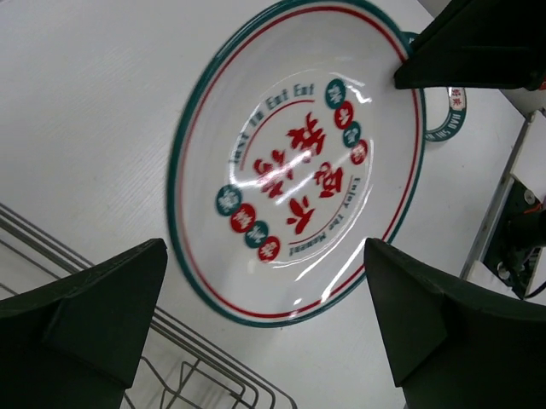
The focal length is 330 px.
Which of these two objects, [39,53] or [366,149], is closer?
[366,149]

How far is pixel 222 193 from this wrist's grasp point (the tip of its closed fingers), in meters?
0.038

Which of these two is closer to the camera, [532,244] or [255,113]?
[255,113]

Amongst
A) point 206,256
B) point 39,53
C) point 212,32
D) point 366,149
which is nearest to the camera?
point 206,256

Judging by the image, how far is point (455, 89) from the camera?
1.989 ft

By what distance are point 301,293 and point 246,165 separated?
96 millimetres

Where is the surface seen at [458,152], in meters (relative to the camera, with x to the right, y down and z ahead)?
(0.327, -0.101, 0.592)

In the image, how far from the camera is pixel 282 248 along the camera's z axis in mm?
211

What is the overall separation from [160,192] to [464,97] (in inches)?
21.93

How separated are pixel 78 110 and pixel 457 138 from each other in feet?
1.954

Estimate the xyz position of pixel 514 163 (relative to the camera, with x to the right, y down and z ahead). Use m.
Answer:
(0.463, -0.089, 0.639)

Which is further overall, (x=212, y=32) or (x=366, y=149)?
(x=212, y=32)

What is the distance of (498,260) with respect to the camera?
1.863ft

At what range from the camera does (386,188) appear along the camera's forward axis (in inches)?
9.76

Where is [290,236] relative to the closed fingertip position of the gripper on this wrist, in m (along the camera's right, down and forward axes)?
(0.015, 0.001, 0.063)

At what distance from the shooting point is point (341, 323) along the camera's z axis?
0.446 m

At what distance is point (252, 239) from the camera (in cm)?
19.4

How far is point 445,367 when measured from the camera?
0.083m

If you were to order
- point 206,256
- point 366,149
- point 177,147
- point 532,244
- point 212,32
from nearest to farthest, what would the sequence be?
point 177,147, point 206,256, point 366,149, point 212,32, point 532,244

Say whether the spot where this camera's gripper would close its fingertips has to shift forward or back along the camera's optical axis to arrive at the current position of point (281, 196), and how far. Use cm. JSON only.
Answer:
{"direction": "forward", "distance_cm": 5.0}

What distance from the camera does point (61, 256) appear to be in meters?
0.339

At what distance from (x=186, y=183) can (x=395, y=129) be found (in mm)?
159

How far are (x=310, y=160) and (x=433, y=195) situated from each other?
0.420 m

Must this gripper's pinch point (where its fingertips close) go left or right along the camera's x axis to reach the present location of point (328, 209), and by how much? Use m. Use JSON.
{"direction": "right", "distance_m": 0.041}

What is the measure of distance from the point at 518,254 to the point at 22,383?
0.706m

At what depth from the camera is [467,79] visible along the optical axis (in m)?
0.215

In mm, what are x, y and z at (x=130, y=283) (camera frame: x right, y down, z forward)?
(-49, 25, 112)
